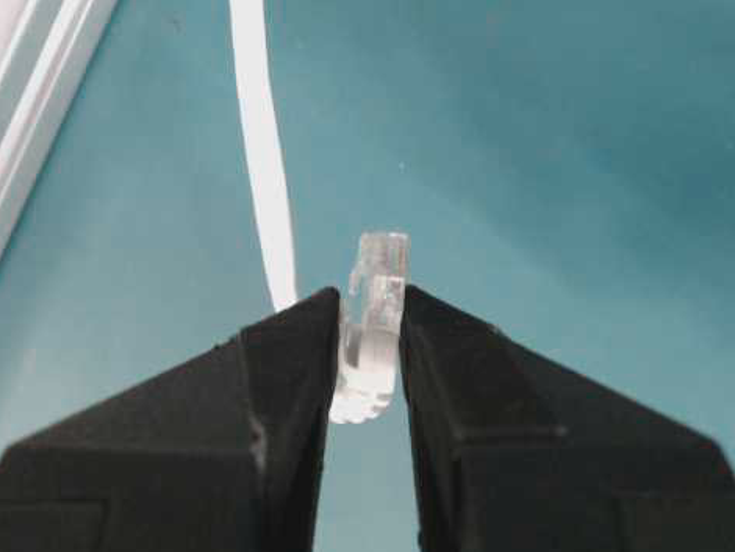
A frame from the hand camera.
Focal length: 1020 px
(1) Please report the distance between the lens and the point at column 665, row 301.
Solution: Around 21.2cm
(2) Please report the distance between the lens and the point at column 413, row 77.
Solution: Around 22.8cm
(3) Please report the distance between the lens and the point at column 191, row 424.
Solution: Around 8.8cm
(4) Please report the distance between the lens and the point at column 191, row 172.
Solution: Around 24.5cm
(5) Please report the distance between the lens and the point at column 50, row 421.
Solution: Around 25.9cm
